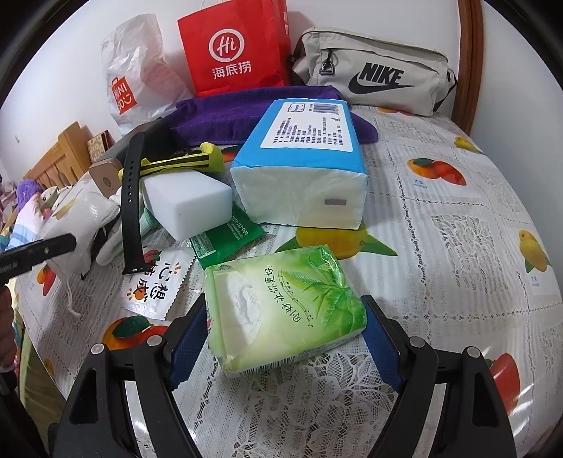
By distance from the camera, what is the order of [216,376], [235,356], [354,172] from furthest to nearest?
[354,172] > [216,376] > [235,356]

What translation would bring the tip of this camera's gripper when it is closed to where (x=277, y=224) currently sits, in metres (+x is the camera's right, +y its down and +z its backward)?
(-0.008, -0.049, -0.042)

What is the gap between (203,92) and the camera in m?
0.416

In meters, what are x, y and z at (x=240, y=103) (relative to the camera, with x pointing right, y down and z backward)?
(-0.099, -0.298, -0.400)

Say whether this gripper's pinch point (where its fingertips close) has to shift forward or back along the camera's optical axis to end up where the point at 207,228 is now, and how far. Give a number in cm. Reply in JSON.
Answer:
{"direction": "forward", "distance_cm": 2.6}

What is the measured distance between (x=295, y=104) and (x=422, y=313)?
8.73 inches

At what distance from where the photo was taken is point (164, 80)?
353 millimetres

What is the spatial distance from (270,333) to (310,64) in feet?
1.616

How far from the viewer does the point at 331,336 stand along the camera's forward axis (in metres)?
0.093

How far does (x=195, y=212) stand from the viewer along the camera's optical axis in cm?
14.1

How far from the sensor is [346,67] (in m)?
0.316

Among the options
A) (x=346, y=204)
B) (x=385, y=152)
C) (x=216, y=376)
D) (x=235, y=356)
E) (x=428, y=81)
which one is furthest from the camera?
(x=428, y=81)

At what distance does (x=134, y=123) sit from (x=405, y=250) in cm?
64.0

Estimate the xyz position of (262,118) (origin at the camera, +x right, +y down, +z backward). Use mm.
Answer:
(-22, -115, -183)

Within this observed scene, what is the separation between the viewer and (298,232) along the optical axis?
6.49 inches

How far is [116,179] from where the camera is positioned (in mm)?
205

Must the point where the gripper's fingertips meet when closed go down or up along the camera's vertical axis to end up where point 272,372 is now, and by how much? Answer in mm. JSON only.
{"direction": "down", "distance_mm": 34}

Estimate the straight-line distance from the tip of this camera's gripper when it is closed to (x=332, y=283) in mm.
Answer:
32

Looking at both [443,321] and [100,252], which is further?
[100,252]

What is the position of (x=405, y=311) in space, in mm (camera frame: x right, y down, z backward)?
(75, 44, -115)

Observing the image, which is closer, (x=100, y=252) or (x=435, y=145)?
(x=100, y=252)

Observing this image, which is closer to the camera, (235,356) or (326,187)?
(235,356)

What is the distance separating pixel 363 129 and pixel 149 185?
25.9cm

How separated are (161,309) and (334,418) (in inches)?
4.97

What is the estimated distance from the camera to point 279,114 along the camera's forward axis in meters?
0.182

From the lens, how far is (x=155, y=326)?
123 millimetres

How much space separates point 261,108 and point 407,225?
0.358m
